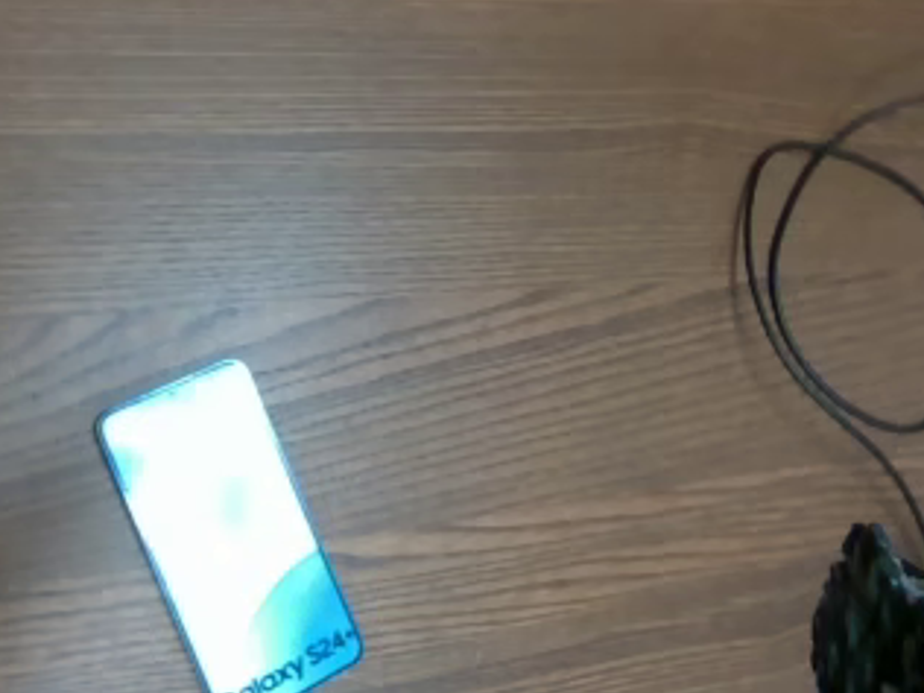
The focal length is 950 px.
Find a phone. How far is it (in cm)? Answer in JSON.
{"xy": [191, 442], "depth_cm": 45.0}
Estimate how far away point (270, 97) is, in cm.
51.1
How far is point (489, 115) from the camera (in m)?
0.559
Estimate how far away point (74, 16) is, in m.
0.483
